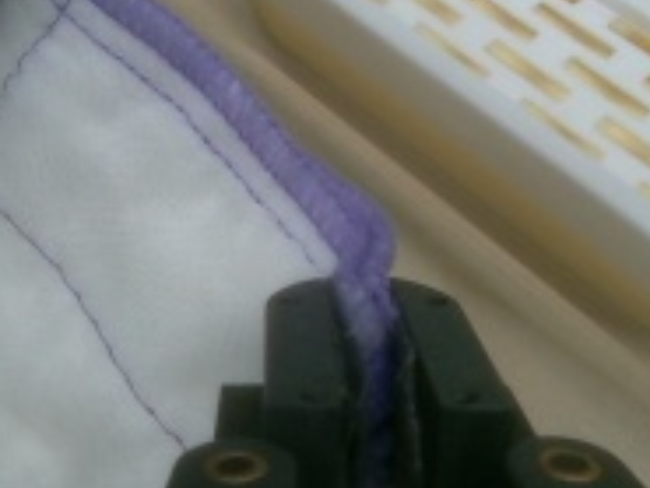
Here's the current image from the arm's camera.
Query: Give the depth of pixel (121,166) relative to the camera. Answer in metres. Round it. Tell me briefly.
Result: The distance from the camera to pixel (121,166) is 0.11 m.
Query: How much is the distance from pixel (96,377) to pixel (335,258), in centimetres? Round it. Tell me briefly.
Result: The segment joining pixel (96,377) and pixel (335,258) has a length of 4 cm.
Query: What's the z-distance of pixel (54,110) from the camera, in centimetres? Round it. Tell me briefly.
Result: From where the picture was taken, pixel (54,110) is about 12 cm away.
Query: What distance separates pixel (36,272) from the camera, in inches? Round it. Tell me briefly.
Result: The camera is separated from pixel (36,272) by 5 in.
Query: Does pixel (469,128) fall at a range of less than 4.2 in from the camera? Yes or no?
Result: no
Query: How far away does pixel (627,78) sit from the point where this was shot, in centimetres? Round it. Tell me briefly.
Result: From the lens, pixel (627,78) is about 18 cm away.
